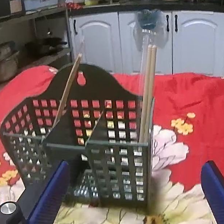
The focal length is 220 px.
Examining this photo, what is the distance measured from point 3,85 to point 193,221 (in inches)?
48.00

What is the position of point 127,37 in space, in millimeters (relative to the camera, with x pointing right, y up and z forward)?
(111, 574, 1663)

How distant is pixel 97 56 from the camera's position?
1823 millimetres

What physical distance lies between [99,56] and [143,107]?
5.405ft

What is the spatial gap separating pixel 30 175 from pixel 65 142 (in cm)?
6.8

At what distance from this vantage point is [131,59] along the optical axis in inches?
69.01

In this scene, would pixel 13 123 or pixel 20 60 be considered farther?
pixel 20 60

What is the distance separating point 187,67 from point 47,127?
1.533m

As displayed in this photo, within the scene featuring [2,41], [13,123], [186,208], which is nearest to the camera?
[186,208]

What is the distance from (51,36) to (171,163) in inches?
70.42

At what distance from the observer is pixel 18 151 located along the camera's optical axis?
25.1 centimetres

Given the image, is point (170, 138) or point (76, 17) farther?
point (76, 17)

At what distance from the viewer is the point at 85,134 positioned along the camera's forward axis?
29.9 cm

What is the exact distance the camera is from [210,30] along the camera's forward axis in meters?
1.420

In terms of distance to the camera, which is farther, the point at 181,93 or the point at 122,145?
the point at 181,93

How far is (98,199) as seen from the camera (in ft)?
0.846

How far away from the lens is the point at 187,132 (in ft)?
1.198

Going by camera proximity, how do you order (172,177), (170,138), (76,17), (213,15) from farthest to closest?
1. (76,17)
2. (213,15)
3. (170,138)
4. (172,177)

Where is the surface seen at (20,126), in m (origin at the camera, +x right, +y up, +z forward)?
(-0.120, -0.019, 0.275)

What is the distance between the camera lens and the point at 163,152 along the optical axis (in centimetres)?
33.3

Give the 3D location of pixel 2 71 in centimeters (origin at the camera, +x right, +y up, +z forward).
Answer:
(-63.8, 22.8, 116.4)

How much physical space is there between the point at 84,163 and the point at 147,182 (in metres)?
0.076

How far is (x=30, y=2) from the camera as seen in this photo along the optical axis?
1330 mm
